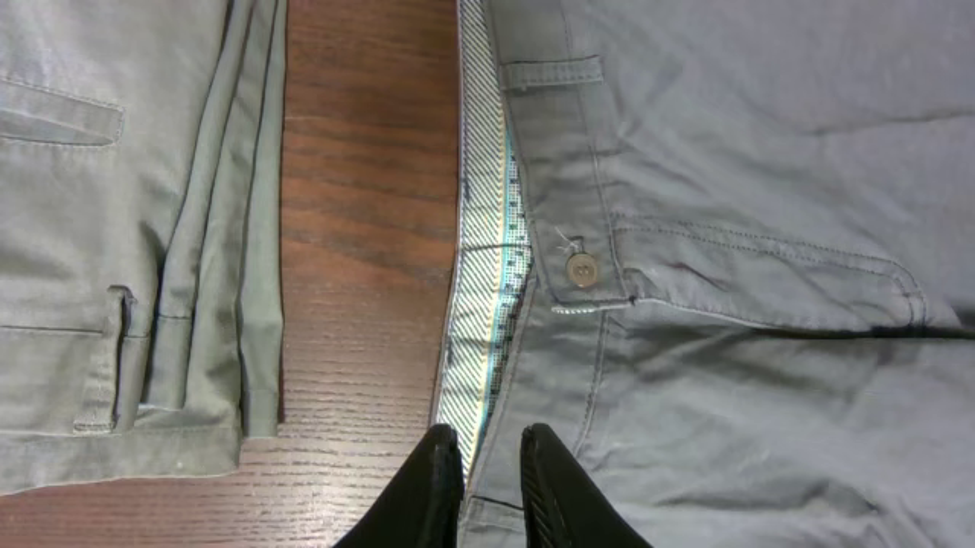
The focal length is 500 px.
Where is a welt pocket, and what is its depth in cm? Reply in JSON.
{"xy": [49, 116], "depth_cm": 17.5}
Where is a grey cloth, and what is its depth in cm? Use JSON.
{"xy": [143, 78], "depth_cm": 17.8}
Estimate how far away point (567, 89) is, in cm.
23.5
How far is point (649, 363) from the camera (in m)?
0.238
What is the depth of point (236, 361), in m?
0.198
